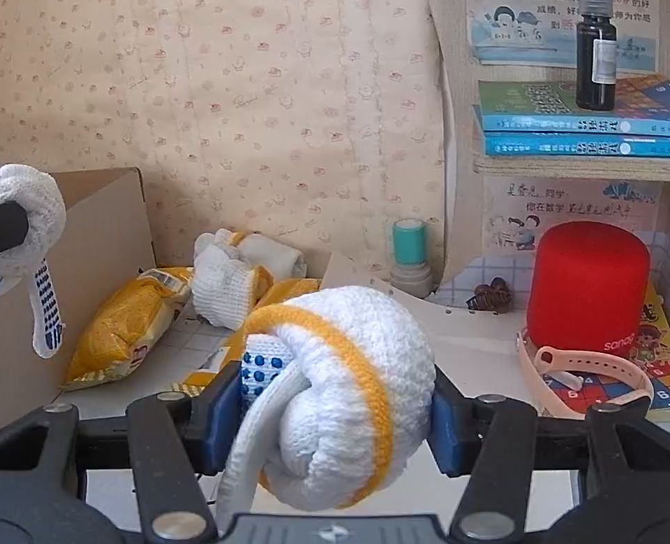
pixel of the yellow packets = (124, 325)
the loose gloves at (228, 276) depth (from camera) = 14.5 inches.
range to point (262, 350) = 4.6 inches.
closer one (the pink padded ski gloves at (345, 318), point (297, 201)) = No pink padded ski gloves visible.
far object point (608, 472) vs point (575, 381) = Point (575, 381).
